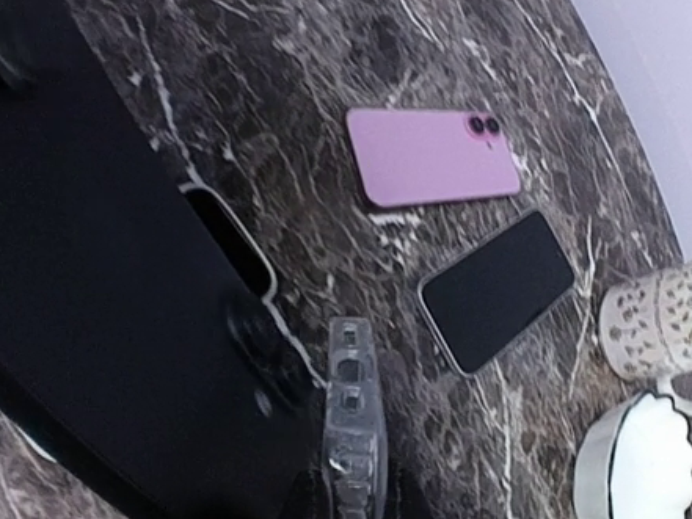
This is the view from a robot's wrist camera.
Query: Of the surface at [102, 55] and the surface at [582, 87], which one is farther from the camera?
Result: the surface at [582, 87]
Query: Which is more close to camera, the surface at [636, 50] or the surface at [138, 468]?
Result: the surface at [138, 468]
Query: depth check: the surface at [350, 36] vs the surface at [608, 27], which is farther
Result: the surface at [608, 27]
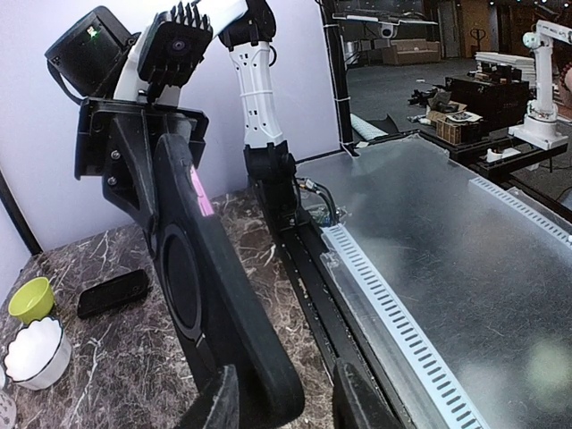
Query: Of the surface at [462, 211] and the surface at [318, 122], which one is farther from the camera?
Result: the surface at [318, 122]
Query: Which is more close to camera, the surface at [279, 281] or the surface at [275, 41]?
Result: the surface at [279, 281]
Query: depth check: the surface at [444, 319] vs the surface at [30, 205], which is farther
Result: the surface at [30, 205]
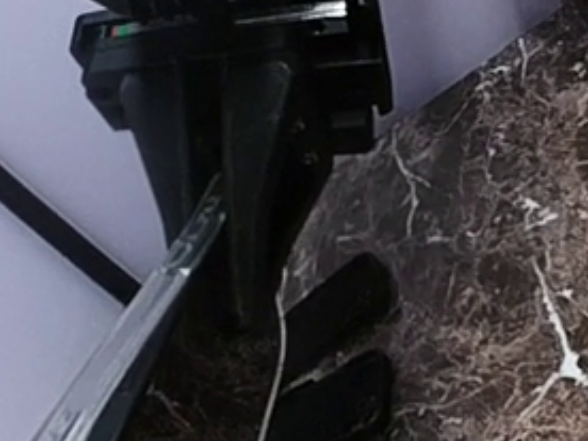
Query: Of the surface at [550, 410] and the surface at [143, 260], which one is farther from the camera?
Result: the surface at [143, 260]
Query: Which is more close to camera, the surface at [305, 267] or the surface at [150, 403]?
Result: the surface at [150, 403]
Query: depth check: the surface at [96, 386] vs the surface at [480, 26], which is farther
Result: the surface at [480, 26]
